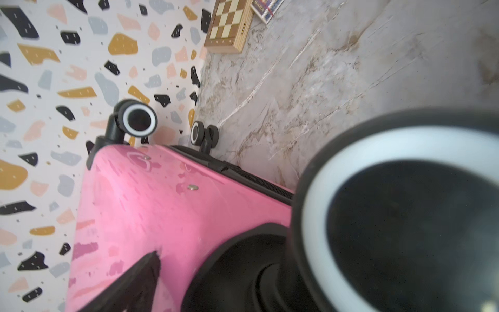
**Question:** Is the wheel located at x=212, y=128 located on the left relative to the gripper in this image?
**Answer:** Yes

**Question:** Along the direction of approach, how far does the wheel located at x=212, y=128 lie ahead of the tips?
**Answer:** Only counting the approach direction, the wheel located at x=212, y=128 is forward of the fingertip plane by 33.1 cm.

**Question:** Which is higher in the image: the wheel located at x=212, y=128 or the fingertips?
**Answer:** In the image, the wheel located at x=212, y=128 appears higher than the fingertips.

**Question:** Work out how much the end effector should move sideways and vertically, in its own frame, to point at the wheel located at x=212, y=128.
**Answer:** The alignment correction needed for the wheel located at x=212, y=128 in the gripper frame is 8.1 cm left and 3.4 cm down.

